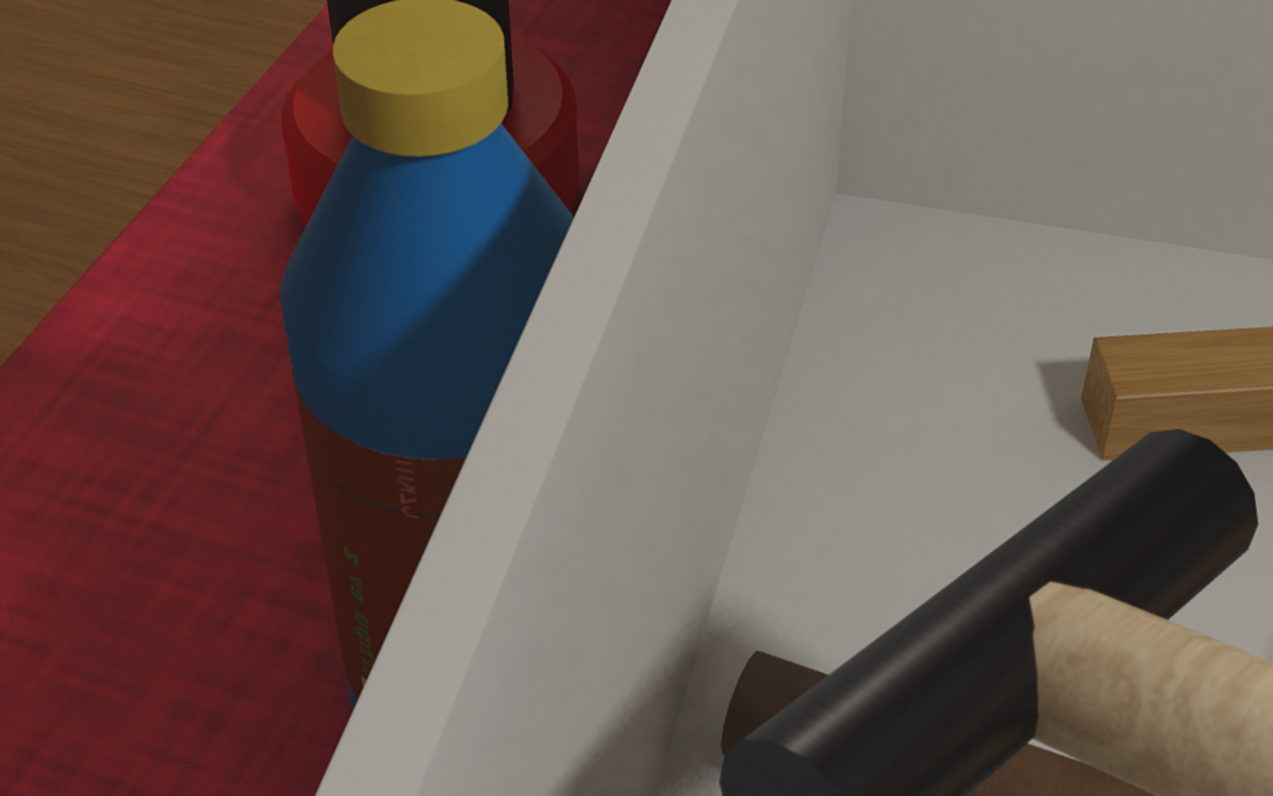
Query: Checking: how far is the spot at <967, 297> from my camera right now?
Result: I'd say 0.565 metres.
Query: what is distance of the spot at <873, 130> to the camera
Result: Roughly 0.581 metres.
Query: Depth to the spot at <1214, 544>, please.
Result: It's about 0.332 metres away.
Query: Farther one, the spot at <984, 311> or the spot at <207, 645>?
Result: Probably the spot at <984, 311>.
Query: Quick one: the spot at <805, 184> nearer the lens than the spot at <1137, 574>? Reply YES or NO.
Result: NO
